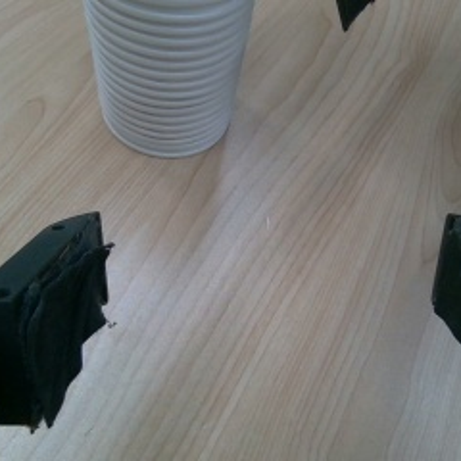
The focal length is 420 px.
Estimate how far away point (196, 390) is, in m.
0.17
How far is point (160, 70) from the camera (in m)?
0.17
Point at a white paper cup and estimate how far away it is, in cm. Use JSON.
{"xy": [168, 43], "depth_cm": 16.3}
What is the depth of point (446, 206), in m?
0.23
